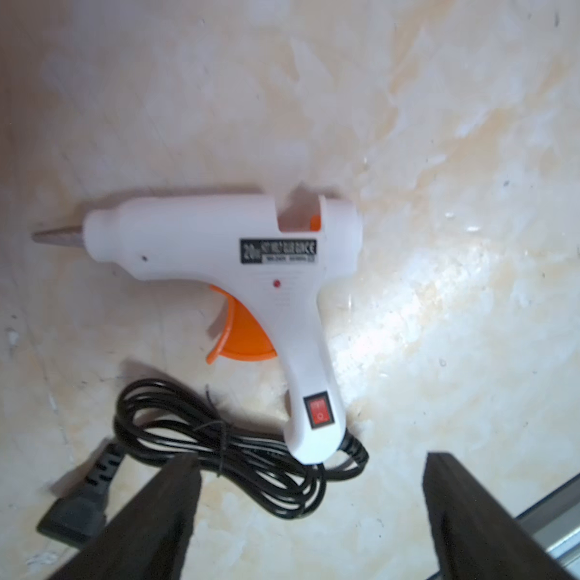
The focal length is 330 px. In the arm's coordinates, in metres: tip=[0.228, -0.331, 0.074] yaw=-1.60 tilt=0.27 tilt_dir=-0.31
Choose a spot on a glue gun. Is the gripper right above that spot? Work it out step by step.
Glue gun: at (213, 240)
Spot straight below the gripper: (302, 392)
Gap right in the image ≈ -0.033 m
Gap up in the image ≈ 0.059 m
Image right, in the arm's axes = (cos(yaw), sin(yaw)) = (cos(-1.60), sin(-1.60)) = (-0.029, -1.000)
Image up, in the arm's axes = (-sin(yaw), cos(yaw)) = (1.000, -0.029)
Move = gap right × image right + gap up × image up = -0.033 × (-0.029, -1.000) + 0.059 × (1.000, -0.029) = (0.060, 0.031) m
New position = tip + move = (0.228, -0.331) + (0.060, 0.031) = (0.288, -0.300) m
Length of the move = √(0.060² + 0.031²) = 0.068 m
Lined up (within 0.02 m)? 0.068 ≥ 0.02, so no
